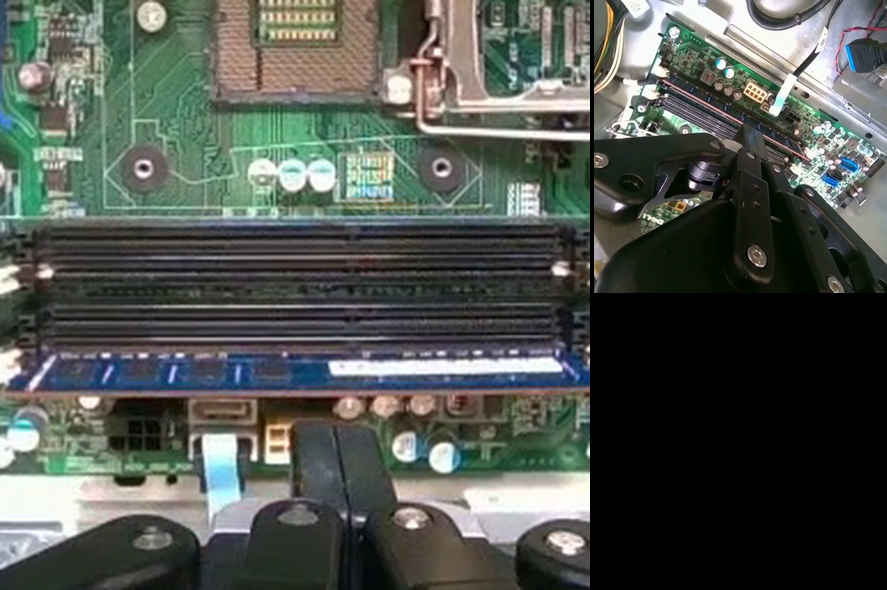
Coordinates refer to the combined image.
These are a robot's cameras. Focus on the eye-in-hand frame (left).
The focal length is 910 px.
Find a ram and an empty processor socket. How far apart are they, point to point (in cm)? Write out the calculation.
Ram: at (313, 370), depth ≈ 20.9 cm
Empty processor socket: at (313, 12), depth ≈ 22.4 cm
Gap in the image plane ≈ 8.5 cm
Depth gap = 22.4 − 20.9 = 1.5 cm
Straight-line distance = √(gap in the image plane² + depth gap²) = √(8.5² + 1.5²) = 8.6 cm
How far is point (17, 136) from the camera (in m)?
0.23
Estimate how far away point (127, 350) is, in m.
0.22
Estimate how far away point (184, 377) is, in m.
0.21
